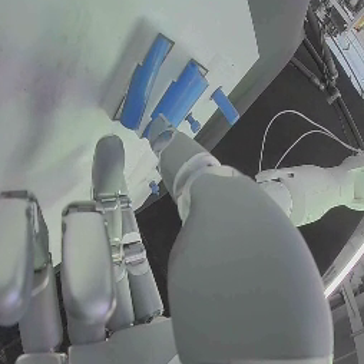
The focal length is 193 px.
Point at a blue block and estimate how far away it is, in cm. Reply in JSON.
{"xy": [146, 79], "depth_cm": 10.7}
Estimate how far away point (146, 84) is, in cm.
10.9
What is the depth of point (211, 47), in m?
0.160
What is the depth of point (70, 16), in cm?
6.1
